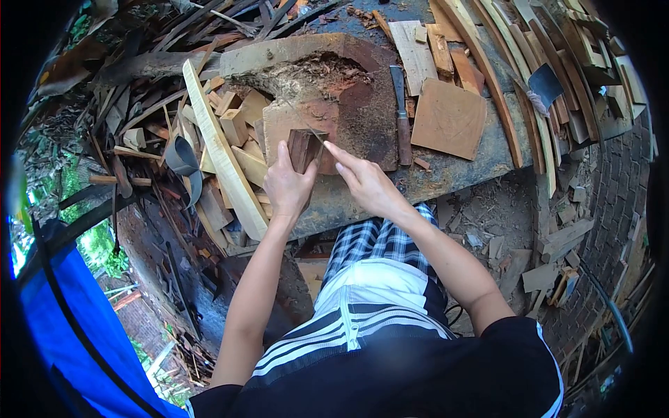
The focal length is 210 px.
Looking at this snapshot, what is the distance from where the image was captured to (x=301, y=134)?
0.335 meters

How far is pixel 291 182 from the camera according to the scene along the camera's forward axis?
0.343 metres

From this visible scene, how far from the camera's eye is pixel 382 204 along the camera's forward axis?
0.965ft

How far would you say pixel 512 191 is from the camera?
998 mm

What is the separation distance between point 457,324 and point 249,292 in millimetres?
473

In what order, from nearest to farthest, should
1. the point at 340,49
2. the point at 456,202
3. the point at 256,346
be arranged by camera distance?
the point at 256,346, the point at 340,49, the point at 456,202

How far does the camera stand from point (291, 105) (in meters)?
0.416

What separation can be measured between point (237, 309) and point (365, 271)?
233mm

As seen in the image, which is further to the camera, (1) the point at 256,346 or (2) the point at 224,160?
(2) the point at 224,160

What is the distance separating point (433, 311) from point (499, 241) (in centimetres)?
126.8

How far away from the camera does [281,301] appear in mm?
1841

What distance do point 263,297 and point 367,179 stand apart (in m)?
0.240

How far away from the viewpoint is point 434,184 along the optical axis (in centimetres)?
55.8

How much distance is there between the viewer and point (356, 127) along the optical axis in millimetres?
443

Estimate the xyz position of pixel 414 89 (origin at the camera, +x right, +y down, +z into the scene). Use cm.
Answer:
(19.2, -29.8, 44.7)

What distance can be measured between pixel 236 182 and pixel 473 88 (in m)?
0.732

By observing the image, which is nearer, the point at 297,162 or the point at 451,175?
the point at 297,162

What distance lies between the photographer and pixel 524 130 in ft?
1.373

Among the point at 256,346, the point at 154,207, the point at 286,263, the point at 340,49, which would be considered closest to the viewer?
the point at 256,346

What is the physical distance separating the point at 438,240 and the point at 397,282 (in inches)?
4.66

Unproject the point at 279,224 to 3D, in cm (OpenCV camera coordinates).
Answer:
(-9.3, 2.4, 33.7)

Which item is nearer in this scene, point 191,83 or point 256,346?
point 256,346

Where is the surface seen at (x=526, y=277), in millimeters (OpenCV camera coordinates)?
(1409, 505, 1057)
